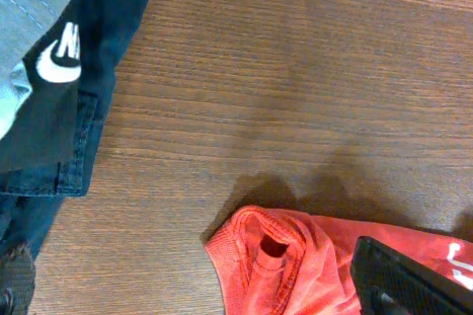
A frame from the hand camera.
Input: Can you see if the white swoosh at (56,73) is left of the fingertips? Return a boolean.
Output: True
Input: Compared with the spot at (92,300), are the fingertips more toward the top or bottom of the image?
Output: Top.
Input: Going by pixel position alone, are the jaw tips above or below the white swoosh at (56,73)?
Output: Below.
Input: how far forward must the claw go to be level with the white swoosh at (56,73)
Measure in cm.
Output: 5.7 cm.
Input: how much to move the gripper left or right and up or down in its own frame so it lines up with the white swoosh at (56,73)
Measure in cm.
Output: Left by 5.4 cm; up by 3.9 cm.
